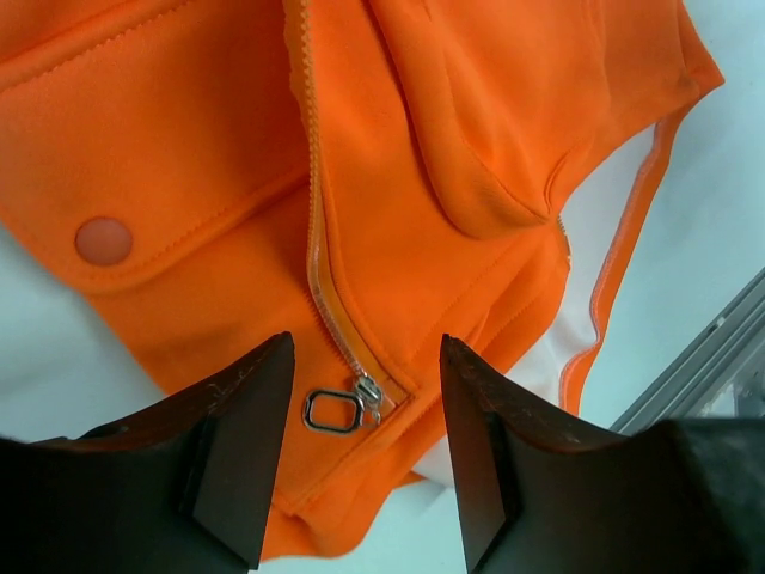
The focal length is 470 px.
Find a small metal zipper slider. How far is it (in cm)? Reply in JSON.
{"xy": [367, 395], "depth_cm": 19.2}
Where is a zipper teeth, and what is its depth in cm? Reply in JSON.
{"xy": [308, 80], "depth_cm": 11.6}
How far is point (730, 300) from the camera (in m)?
0.445
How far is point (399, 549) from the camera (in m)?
0.266
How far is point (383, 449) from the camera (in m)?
0.202
